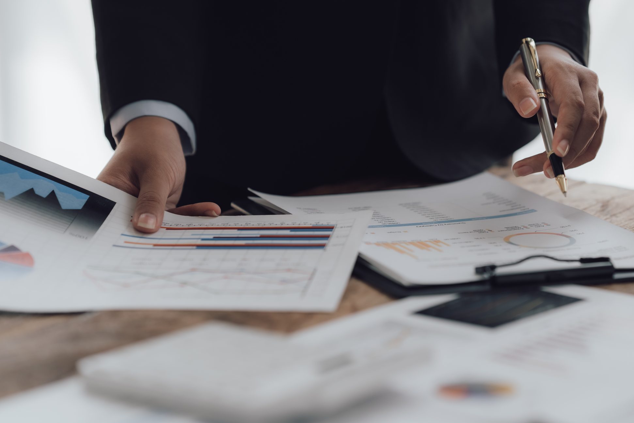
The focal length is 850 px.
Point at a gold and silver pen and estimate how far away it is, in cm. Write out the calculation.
Position in the image: (543, 108)
Endpoints: (525, 38), (563, 193)
Size in pixels = √((563 - 525)² + (193 - 38)²) = 160 px
Physical size ≈ 13.6 cm
Depth = focal length · physical size / size in pixels = 850 · 13.6 / 160 = 72.2 cm
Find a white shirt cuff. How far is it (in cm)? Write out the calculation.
Position in the image: (158, 112)
Endpoints: (114, 112), (194, 129)
Size in pixels = √((194 - 114)² + (129 - 112)²) = 82 px
Physical size ≈ 7.1 cm
Depth = focal length · physical size / size in pixels = 850 · 7.1 / 82 = 73.6 cm
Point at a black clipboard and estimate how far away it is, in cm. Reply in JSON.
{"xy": [491, 287], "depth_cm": 51.1}
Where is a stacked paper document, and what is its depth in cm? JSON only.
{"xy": [475, 229], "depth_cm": 62.1}
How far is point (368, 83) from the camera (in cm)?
84.8
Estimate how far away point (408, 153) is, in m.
0.852
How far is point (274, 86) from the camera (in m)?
0.863
